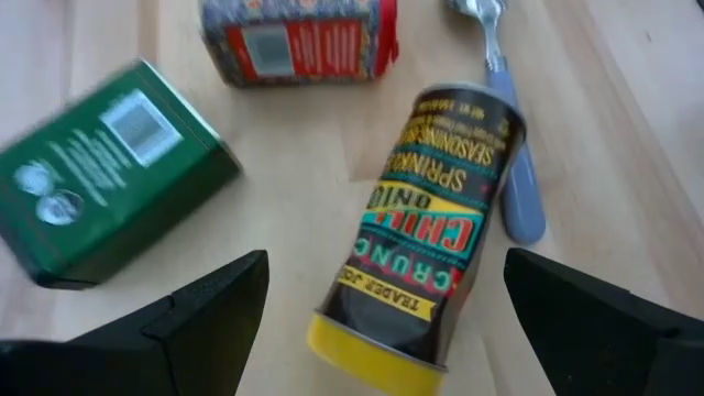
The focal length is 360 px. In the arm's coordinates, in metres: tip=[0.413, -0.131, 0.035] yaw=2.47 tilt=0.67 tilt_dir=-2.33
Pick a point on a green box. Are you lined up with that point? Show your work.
Green box: pixel (105, 175)
Where the gripper would land if lowered straight down: (385, 265)
Error right in the picture ≈ -0.107 m
Error up in the picture ≈ 0.037 m
Picture right, in the arm's axes = (cos(yaw), sin(yaw)) = (cos(2.47), sin(2.47)) = (-0.783, 0.622)
Picture up, in the arm's axes = (-sin(yaw), cos(yaw)) = (-0.622, -0.783)
Move = error right · picture right + error up · picture up = -0.107 · (-0.783, 0.622) + 0.037 · (-0.622, -0.783) = (0.061, -0.096) m
New position = tip + move = (0.413, -0.131) + (0.061, -0.096) = (0.474, -0.227) m
Length of the move = √(0.061² + (-0.096)²) = 0.114 m
Lined up (within 0.02 m)? 0.114 ≥ 0.02, so no
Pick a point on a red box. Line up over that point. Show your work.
Red box: pixel (297, 40)
Where the gripper would land if lowered straight down: (385, 265)
Error right in the picture ≈ -0.035 m
Error up in the picture ≈ 0.103 m
Picture right, in the arm's axes = (cos(yaw), sin(yaw)) = (cos(2.47), sin(2.47)) = (-0.783, 0.622)
Picture up, in the arm's axes = (-sin(yaw), cos(yaw)) = (-0.622, -0.783)
Move = error right · picture right + error up · picture up = -0.035 · (-0.783, 0.622) + 0.103 · (-0.622, -0.783) = (-0.037, -0.102) m
New position = tip + move = (0.413, -0.131) + (-0.037, -0.102) = (0.376, -0.233) m
Length of the move = √((-0.037)² + (-0.102)²) = 0.109 m
Lined up already (within 0.02 m)? 0.109 ≥ 0.02, so no
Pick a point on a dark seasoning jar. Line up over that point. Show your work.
Dark seasoning jar: pixel (433, 248)
Where the gripper would land if lowered straight down: (385, 265)
Error right in the picture ≈ 0.016 m
Error up in the picture ≈ 0.005 m
Picture right, in the arm's axes = (cos(yaw), sin(yaw)) = (cos(2.47), sin(2.47)) = (-0.783, 0.622)
Picture up, in the arm's axes = (-sin(yaw), cos(yaw)) = (-0.622, -0.783)
Move = error right · picture right + error up · picture up = 0.016 · (-0.783, 0.622) + 0.005 · (-0.622, -0.783) = (-0.016, 0.006) m
New position = tip + move = (0.413, -0.131) + (-0.016, 0.006) = (0.397, -0.125) m
Length of the move = √((-0.016)² + 0.006²) = 0.017 m
Lined up already (within 0.02 m)? 0.017 < 0.02, so yes
